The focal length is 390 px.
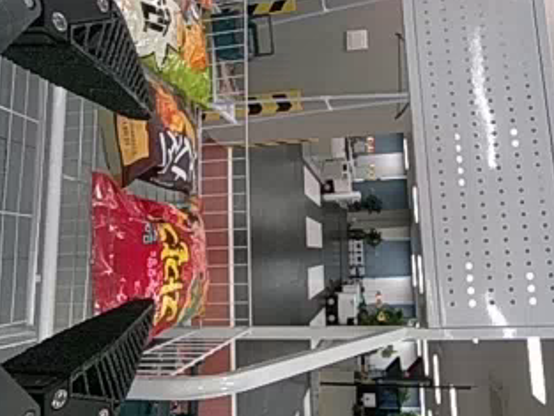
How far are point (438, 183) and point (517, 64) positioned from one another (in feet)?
0.67

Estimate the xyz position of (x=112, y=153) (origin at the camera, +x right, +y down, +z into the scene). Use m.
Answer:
(-0.156, -0.052, 0.377)

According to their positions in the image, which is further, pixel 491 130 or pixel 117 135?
pixel 491 130

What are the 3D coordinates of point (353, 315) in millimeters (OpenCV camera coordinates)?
(1548, 2184, 7680)

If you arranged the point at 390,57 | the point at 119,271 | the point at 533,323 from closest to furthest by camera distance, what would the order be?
the point at 119,271 → the point at 533,323 → the point at 390,57

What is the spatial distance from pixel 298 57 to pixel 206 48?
195.2 cm

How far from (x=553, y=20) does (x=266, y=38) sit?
1578 mm

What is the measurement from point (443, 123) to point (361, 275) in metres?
7.64

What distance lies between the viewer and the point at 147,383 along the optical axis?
303 millimetres

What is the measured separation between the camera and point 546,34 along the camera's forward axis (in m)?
0.52

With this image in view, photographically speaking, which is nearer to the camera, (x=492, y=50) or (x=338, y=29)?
(x=492, y=50)

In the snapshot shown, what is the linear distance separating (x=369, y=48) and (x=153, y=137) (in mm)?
2191

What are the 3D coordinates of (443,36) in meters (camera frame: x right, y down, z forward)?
(0.242, -0.250, 0.540)

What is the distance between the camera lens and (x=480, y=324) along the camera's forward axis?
1.615ft

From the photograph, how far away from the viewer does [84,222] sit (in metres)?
0.39

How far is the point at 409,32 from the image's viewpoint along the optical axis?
54.9 centimetres

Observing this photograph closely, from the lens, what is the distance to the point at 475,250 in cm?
50.9

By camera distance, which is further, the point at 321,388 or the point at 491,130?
the point at 321,388

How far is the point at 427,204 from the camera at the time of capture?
1.749 ft

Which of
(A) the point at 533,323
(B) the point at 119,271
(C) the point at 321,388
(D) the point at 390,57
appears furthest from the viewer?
(C) the point at 321,388

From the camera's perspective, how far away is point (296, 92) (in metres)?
2.32

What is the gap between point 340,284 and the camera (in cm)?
793.0

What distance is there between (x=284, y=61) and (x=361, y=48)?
1.591ft
